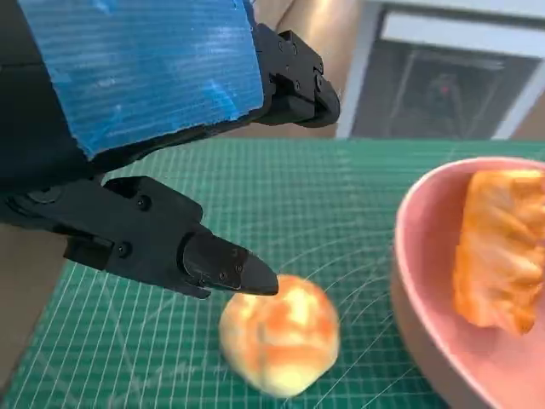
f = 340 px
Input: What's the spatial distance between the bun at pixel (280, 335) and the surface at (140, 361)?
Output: 10.5 cm
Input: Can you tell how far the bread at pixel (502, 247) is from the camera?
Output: 21.6 cm
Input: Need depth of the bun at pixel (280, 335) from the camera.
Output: 20.2 cm
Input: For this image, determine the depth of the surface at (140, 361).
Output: 23.1 cm
